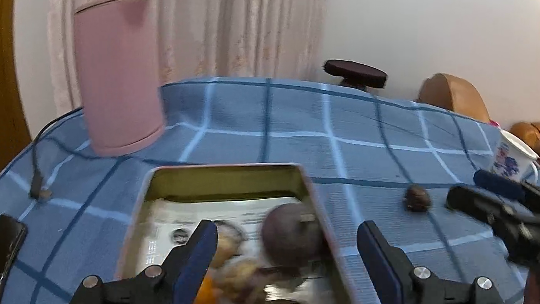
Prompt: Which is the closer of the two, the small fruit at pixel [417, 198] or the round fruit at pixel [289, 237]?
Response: Pretty sure it's the round fruit.

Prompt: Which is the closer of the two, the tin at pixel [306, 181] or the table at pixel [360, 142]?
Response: Pretty sure it's the tin.

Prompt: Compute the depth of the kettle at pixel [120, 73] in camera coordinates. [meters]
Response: Around 0.24 meters.

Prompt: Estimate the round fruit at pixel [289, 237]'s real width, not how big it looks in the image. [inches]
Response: Probably around 2 inches.

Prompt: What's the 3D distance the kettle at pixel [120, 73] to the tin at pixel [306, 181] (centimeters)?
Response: Approximately 27 centimeters.

